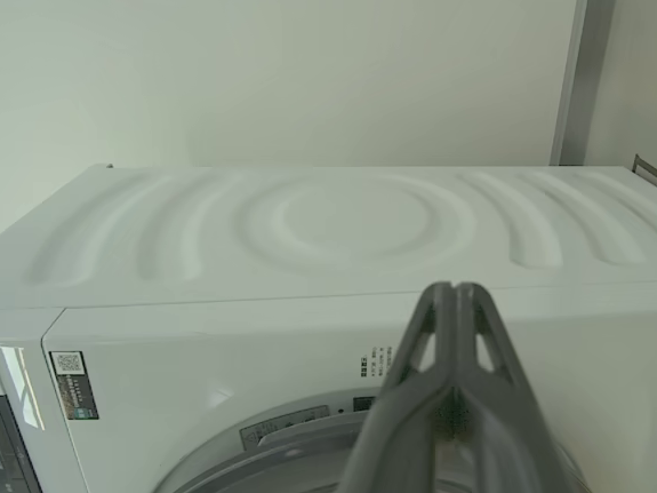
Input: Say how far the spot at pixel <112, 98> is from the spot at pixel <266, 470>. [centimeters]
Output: Roughly 65.0 centimeters.
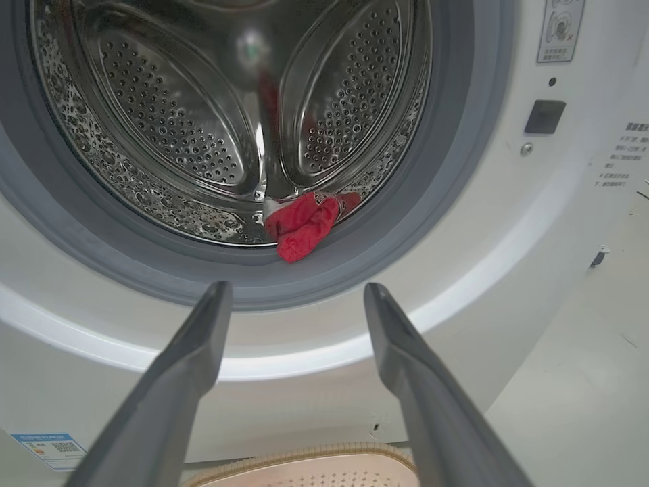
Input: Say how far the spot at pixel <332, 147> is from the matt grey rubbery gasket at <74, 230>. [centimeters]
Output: Roughly 38.5 centimeters.
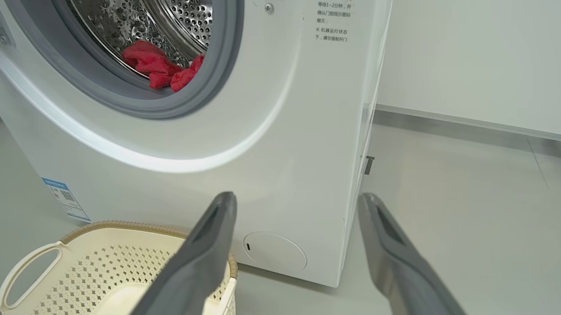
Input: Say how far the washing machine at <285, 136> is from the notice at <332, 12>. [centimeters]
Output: Roughly 13.1 centimeters.
